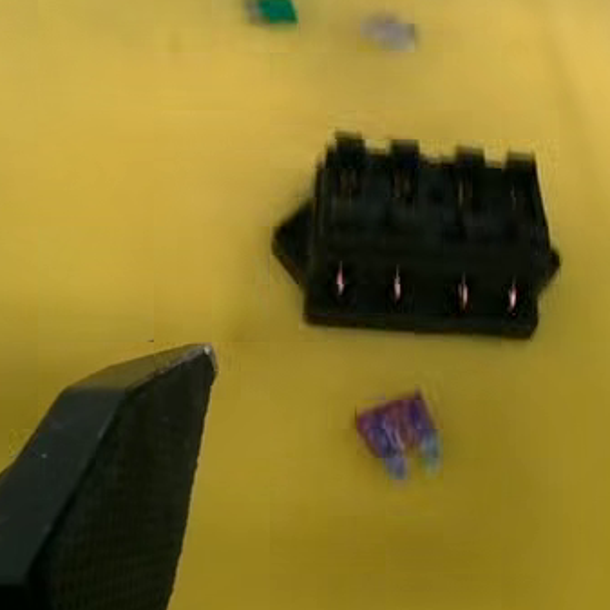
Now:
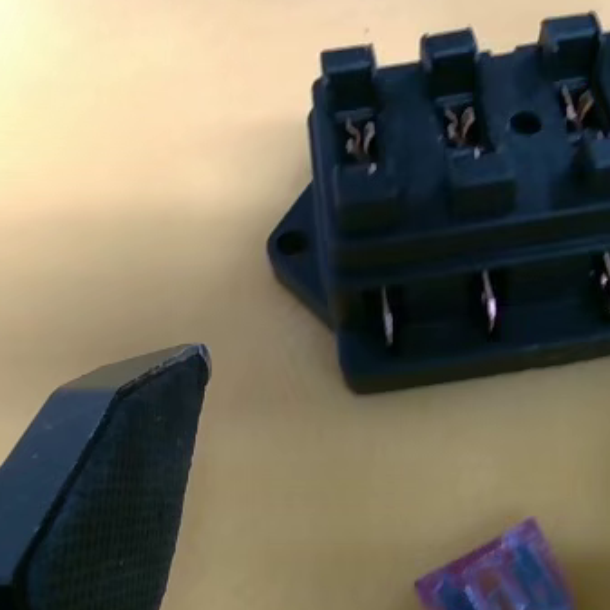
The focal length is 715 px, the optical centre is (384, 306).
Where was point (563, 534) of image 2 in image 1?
[432, 406]
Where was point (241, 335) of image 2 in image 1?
[248, 282]
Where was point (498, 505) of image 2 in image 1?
[397, 390]
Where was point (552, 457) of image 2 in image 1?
[428, 369]
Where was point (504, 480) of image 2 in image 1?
[401, 378]
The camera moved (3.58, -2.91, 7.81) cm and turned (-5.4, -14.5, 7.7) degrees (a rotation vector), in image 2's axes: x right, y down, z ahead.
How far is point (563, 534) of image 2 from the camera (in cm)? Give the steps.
Same point in image 1: (432, 406)
Lens distortion: small
With the camera's turn undone = (432, 406) rotated by (5.4, 14.5, -7.7) degrees = (629, 321)
Disparity in y = 321 - 534 = -213 px
Pixels from centre = 321 - 306 = 15 px
Depth = (focal length * move down - pixels from centre * move ahead) / disparity = (715 * (-2.91) - 15 * 7.81) / (-213) = (-2080.65 - 117.15) / (-213) = -2197.8 / (-213) = 10.3 cm
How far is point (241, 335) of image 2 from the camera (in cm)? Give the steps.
Same point in image 1: (248, 282)
Lens distortion: small
With the camera's turn undone = (248, 282) rotated by (5.4, 14.5, -7.7) degrees = (423, 221)
Disparity in x = 423 - 241 = 182 px
Pixels from centre = 423 - 384 = 39 px
Depth = (focal length * move right - pixels from centre * move ahead) / disparity = (715 * 3.58 - 39 * 7.81) / 182 = (2559.7 - 304.59) / 182 = 2255.11 / 182 = 12.4 cm
